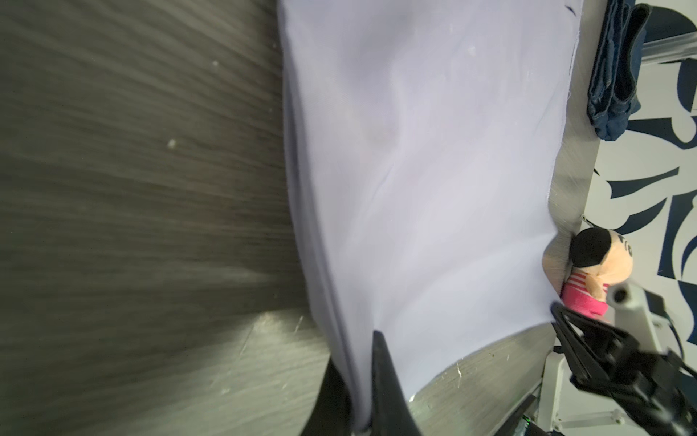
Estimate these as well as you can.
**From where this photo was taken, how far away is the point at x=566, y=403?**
54.5 centimeters or so.

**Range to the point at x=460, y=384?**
24.9 centimeters, roughly.

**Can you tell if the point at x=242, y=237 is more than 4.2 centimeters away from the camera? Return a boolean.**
true

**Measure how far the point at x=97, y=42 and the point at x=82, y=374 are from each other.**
It's about 8.4 centimeters.

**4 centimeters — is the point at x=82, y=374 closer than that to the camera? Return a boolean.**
false

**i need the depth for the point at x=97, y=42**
The point at x=97, y=42 sits about 6.1 centimeters away.

